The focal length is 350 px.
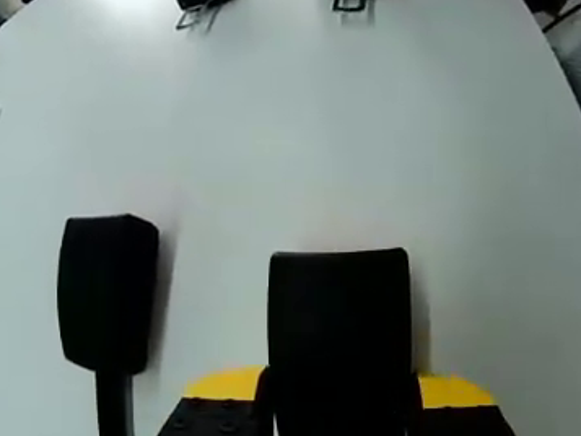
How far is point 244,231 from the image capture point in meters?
0.159

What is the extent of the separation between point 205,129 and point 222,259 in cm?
7.7

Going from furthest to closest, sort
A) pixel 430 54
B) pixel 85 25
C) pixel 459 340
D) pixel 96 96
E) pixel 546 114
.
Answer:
pixel 85 25 > pixel 96 96 > pixel 430 54 > pixel 546 114 > pixel 459 340

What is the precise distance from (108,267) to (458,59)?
0.212 meters

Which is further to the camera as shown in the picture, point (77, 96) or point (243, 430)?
point (77, 96)

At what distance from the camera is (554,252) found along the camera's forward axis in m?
0.119

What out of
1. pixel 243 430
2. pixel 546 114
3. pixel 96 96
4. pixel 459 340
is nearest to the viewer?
pixel 243 430

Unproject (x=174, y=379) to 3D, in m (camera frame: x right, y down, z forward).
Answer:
(-0.056, 0.075, 0.142)

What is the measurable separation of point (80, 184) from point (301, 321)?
182 mm

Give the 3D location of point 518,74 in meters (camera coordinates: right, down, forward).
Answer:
(0.129, -0.083, 0.154)

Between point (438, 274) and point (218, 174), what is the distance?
115 mm

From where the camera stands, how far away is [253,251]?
0.154 meters

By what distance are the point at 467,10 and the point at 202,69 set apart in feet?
0.603

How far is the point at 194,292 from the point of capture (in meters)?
0.155

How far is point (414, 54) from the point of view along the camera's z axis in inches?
6.83

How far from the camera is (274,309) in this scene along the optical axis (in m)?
0.112

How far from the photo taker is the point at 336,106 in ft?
0.563

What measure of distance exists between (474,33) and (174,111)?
0.195m

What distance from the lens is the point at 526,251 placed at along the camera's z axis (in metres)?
0.123

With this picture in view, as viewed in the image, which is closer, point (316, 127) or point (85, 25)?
point (316, 127)

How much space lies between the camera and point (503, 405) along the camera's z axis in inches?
4.12

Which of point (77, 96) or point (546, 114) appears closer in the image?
point (546, 114)

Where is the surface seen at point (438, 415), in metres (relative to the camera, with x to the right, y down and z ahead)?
(0.035, 0.051, 0.071)
